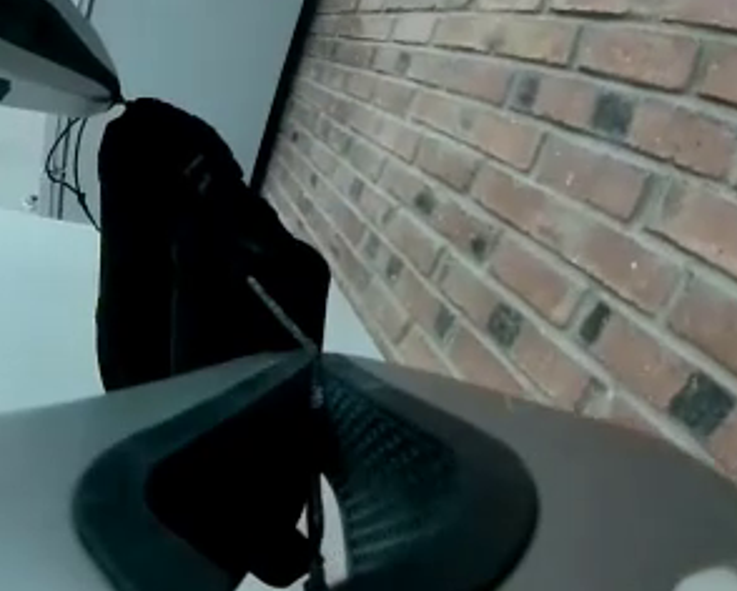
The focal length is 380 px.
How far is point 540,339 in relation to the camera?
377mm

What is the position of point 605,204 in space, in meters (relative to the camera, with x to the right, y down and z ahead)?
(0.214, -0.069, 0.312)

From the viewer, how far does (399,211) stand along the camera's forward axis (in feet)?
1.818

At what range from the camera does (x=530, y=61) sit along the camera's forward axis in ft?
1.150

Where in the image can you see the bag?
[174, 246]

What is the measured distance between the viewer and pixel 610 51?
10.92 inches

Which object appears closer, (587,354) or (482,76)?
(587,354)

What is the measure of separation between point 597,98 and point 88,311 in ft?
1.996

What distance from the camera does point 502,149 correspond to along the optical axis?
0.397 m

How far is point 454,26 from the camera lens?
1.416 ft

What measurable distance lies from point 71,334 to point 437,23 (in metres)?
0.642

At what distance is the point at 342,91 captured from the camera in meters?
0.691

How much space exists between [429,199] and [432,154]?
63mm

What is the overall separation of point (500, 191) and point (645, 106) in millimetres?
174

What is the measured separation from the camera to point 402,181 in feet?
1.789

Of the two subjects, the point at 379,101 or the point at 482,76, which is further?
the point at 379,101

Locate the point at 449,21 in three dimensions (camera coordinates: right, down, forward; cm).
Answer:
(12.8, -37.5, 43.7)

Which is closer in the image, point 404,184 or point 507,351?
point 507,351
